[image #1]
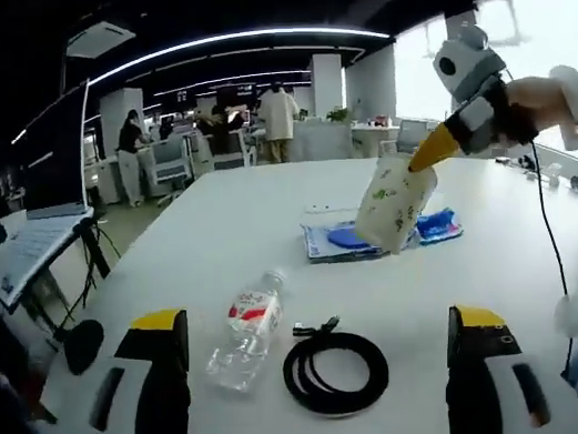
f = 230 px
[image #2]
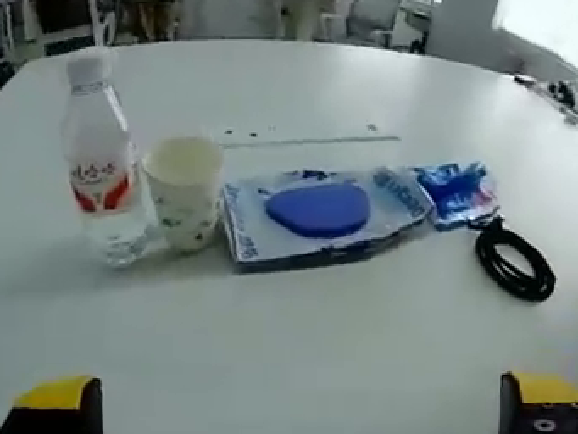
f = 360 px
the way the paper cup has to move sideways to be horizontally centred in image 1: left.
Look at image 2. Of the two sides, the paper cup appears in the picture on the left.
